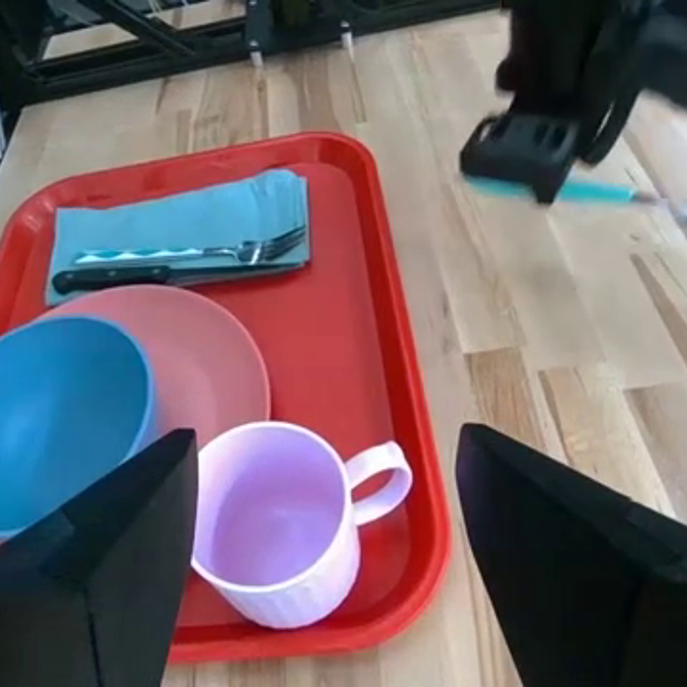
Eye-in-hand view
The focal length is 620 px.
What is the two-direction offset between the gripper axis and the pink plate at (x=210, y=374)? Left: 5.3 centimetres, then down: 12.3 centimetres
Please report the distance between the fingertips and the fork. Approximately 41.8 centimetres
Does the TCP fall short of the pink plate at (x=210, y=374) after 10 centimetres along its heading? Yes
